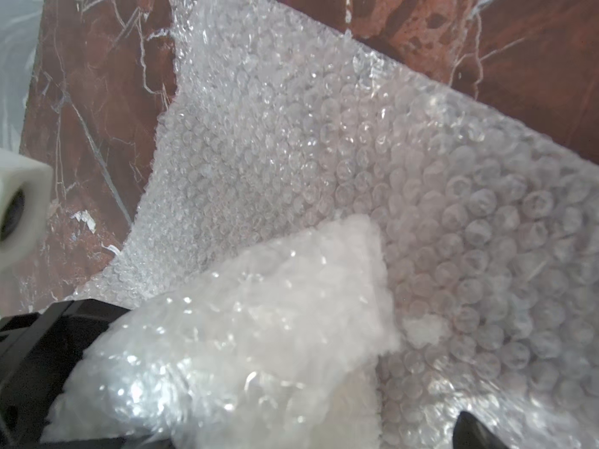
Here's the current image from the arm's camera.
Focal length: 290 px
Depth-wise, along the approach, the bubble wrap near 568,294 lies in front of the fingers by three centimetres.
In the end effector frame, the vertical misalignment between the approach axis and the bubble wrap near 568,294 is three centimetres up.
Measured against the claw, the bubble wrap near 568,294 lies right.
